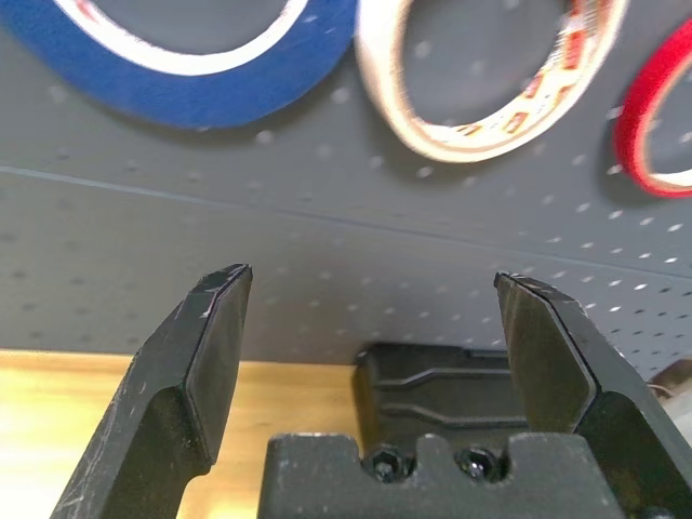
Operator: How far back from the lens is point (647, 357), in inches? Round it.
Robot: 15in
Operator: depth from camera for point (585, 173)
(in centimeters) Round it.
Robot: 22cm
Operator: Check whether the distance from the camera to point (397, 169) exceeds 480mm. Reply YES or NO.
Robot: NO
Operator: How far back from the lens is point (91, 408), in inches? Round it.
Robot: 9in
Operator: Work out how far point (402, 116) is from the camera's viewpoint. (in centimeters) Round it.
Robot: 15cm
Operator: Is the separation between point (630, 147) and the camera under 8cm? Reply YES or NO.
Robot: NO
